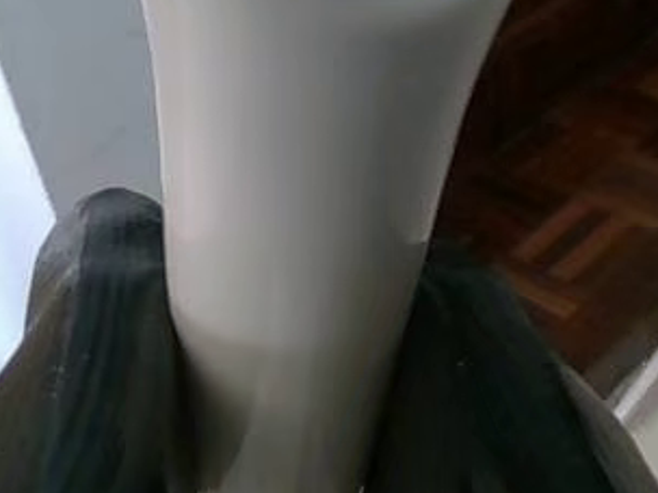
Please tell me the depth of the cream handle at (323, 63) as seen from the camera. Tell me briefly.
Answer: The camera is 0.056 m from the cream handle at (323, 63).
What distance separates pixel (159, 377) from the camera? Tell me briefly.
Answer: 0.066 m, roughly.
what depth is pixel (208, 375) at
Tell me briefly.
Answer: 0.074 m, roughly.
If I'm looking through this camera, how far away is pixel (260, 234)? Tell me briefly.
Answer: 0.064 m.
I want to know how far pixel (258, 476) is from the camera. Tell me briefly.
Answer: Roughly 0.083 m from the viewpoint.
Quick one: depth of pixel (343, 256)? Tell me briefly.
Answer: It's about 0.065 m away.
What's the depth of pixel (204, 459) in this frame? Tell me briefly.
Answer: Approximately 0.082 m.
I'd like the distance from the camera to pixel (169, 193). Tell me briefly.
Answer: Looks like 0.067 m.
